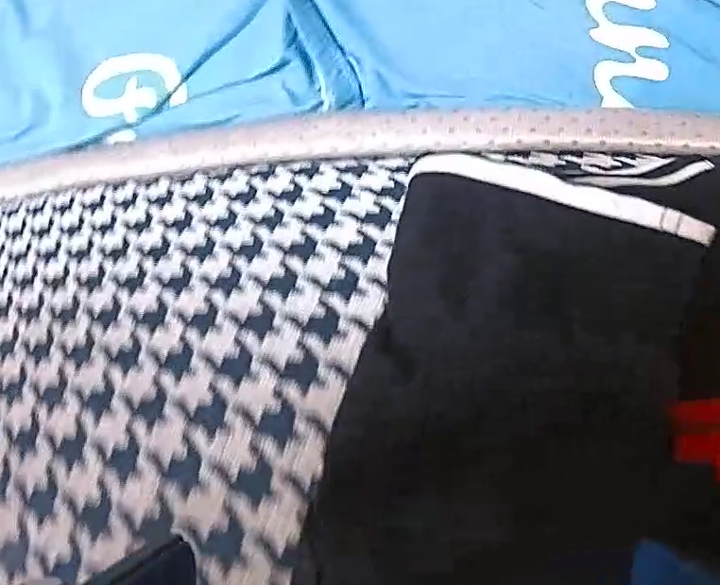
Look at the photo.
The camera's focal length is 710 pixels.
- camera depth of the surface at [543, 164]: 312mm
- camera depth of the surface at [322, 198]: 323mm
- camera depth of the surface at [613, 570]: 151mm
- camera depth of the surface at [179, 348]: 261mm
- camera depth of the surface at [454, 283]: 217mm
- camera depth of the surface at [545, 437]: 186mm
- point-to-point distance the surface at [235, 441]–the surface at [545, 437]: 97mm
